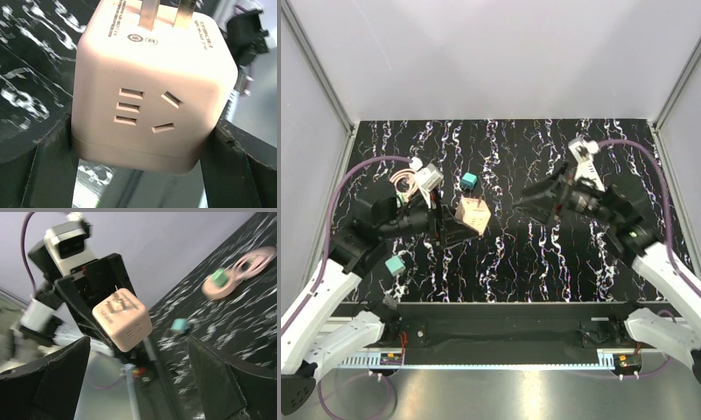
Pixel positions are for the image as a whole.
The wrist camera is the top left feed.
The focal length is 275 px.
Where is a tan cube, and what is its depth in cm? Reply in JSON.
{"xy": [154, 80], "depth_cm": 9.1}
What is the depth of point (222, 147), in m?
0.10
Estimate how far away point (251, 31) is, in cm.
49.6
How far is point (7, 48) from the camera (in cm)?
42.1
